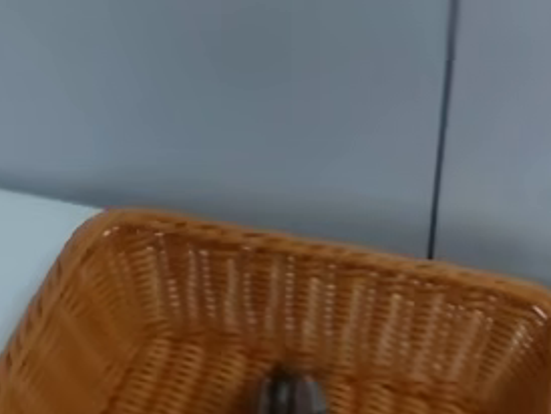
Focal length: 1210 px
Is the spot at pixel 354,155 in excess of 0.5 m from the lens?
Options: No | Yes
Yes

In terms of distance to the camera, which is greater: the spot at pixel 387,358 or the spot at pixel 288,203?
Options: the spot at pixel 387,358 | the spot at pixel 288,203
the spot at pixel 288,203

The spot at pixel 212,256: more than 1 m from the lens or not?
Options: No | Yes
No

Could you tell me how far apart the spot at pixel 523,45 and the spot at pixel 387,358 really are?
Options: 0.194 m | 0.319 m
0.194 m

How far are the spot at pixel 354,155 and the spot at pixel 173,73 from each other?
Options: 0.083 m | 0.122 m
0.122 m

Estimate the camera's range to the spot at pixel 523,45.
Options: 2.599 m | 0.331 m | 1.308 m | 0.658 m
0.658 m

